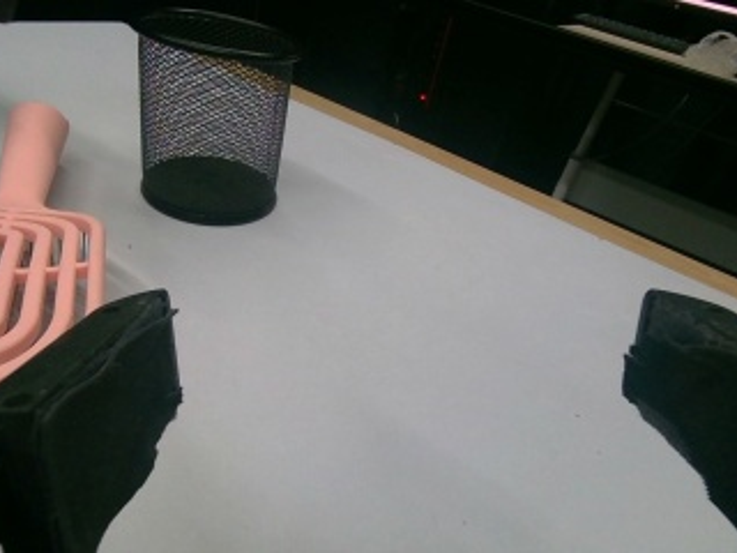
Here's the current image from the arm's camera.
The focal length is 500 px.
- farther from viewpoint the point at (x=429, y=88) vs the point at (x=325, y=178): the point at (x=429, y=88)
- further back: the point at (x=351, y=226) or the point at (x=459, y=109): the point at (x=459, y=109)
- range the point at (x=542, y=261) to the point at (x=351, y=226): 13.6 cm
